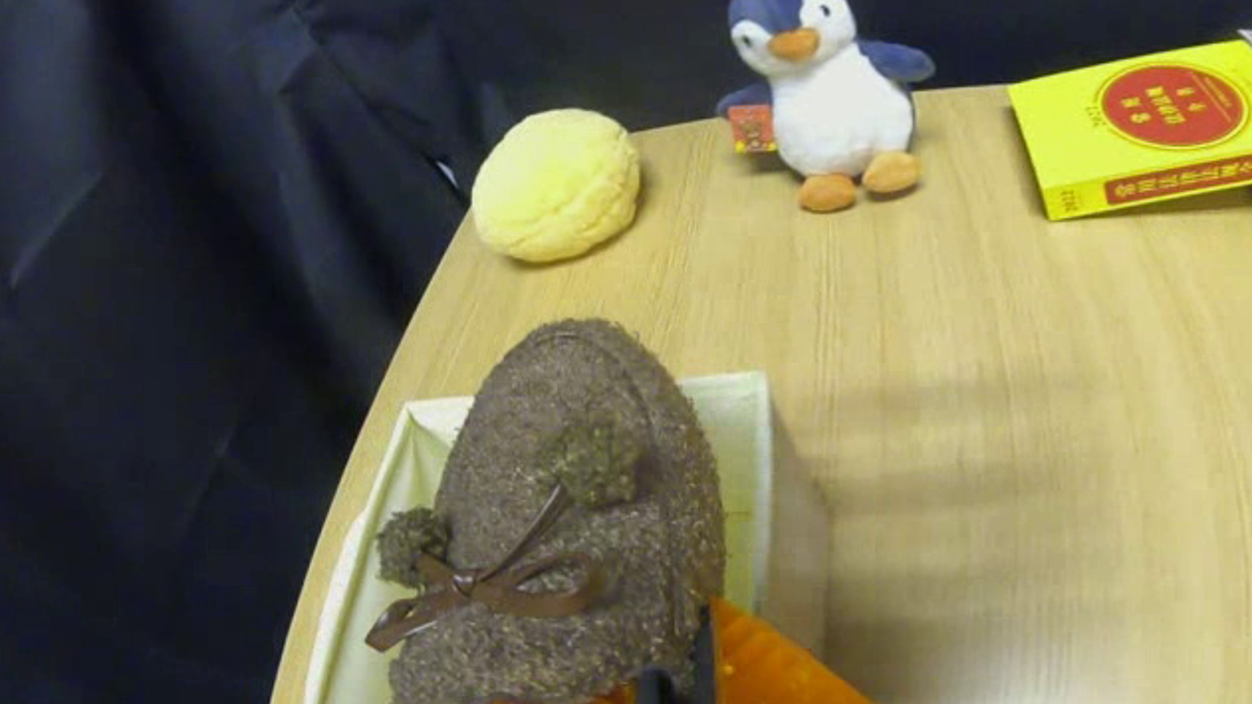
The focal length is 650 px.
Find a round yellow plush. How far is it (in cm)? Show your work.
Location: (550, 199)
Edges: (473, 185), (637, 185)
Apparent span = 637 - 473 = 164 px
Actual span ≈ 15.1 cm
Distance = focal length × actual span / apparent span = 650 × 15.1 / 164 = 59.8 cm
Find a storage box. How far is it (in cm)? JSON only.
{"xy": [772, 496], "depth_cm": 23.0}
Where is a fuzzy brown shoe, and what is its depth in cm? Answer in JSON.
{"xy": [560, 556], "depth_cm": 12.2}
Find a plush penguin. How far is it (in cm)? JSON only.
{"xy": [842, 80], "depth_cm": 47.7}
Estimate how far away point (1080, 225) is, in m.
0.438
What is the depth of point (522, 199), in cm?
54.5
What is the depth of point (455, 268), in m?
0.669
